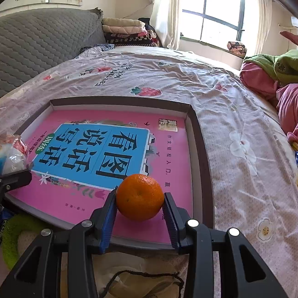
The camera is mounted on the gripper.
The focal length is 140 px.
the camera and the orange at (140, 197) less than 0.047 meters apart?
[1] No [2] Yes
1
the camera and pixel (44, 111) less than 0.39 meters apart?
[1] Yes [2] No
1
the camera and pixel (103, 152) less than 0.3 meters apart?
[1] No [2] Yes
2
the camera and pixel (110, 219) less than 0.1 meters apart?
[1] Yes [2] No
1
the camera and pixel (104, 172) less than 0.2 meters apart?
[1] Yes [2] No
1
